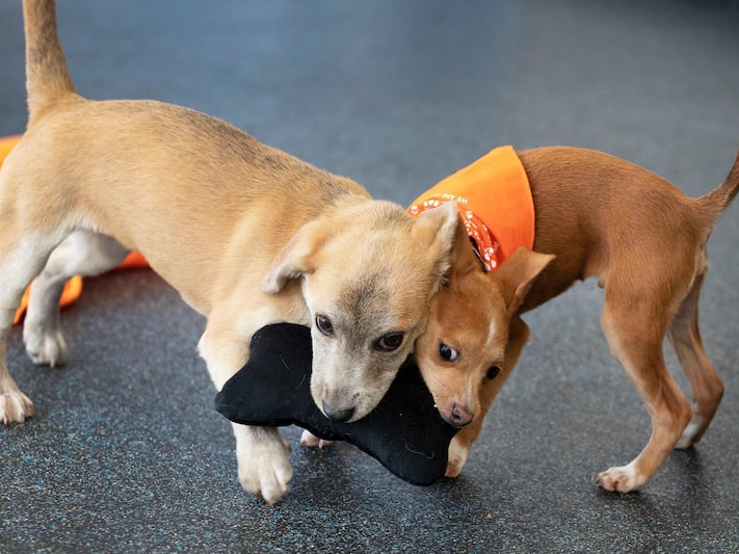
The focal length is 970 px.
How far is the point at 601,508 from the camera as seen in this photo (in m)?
2.60

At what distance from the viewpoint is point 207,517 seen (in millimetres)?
2362

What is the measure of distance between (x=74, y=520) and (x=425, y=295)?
99 cm

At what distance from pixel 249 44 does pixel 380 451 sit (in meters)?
5.03

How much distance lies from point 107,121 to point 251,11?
5.28 meters

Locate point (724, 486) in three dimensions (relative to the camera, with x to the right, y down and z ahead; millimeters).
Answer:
(1011, 597, 2762)

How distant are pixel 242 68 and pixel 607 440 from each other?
13.3ft

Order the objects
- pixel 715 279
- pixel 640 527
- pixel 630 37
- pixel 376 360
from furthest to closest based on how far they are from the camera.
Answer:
pixel 630 37, pixel 715 279, pixel 640 527, pixel 376 360

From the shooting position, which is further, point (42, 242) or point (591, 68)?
point (591, 68)

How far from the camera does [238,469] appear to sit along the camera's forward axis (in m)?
2.45

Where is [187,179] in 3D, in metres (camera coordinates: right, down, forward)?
(-0.47, -0.25, 2.49)

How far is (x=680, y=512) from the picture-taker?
2.63 meters

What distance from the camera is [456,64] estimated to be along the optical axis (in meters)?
6.82

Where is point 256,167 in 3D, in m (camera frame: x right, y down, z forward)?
(-0.29, -0.28, 2.49)

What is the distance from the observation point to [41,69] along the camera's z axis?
2.67 m

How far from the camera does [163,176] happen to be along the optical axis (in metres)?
2.50

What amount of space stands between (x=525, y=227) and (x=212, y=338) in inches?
34.3

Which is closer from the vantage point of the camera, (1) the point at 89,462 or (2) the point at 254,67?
(1) the point at 89,462

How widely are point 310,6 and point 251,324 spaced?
19.9 ft

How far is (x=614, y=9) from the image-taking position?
347 inches

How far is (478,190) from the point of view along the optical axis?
2.60 meters

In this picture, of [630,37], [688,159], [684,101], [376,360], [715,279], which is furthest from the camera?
[630,37]

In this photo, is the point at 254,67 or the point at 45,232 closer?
the point at 45,232
